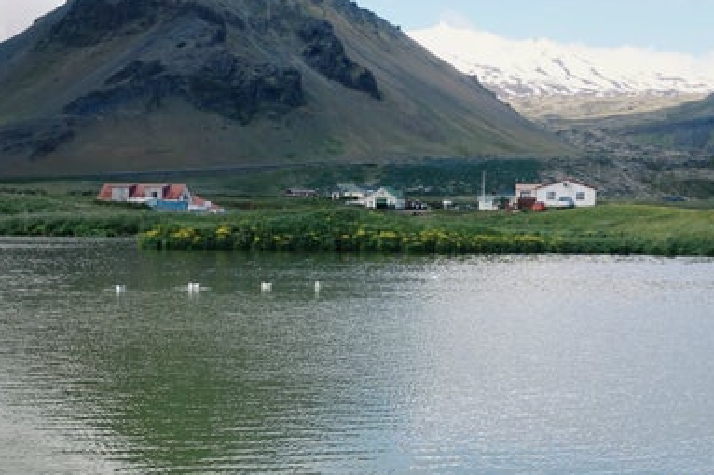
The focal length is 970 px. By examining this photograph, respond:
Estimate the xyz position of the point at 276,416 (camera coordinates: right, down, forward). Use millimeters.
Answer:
(-2143, 4739, 25438)

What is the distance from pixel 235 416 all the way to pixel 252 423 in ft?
2.86

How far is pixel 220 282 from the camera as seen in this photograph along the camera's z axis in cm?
6248

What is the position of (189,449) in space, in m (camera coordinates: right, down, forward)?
(-3.84, 4.87, 21.72)

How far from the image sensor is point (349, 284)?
63.6 meters

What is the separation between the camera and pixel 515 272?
7724 cm

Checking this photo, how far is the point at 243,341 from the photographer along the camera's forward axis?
1482 inches

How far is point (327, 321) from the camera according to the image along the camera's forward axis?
4483cm

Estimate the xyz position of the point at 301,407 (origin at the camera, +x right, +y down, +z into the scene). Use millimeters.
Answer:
(-1584, 4708, 26751)

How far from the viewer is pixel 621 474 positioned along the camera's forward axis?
21.7 metres

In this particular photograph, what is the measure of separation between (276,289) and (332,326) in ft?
52.4

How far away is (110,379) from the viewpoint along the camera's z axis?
95.6ft

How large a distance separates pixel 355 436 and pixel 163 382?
7.85 metres

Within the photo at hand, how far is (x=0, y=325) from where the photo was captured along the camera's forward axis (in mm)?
39517

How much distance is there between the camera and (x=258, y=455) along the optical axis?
70.7 ft
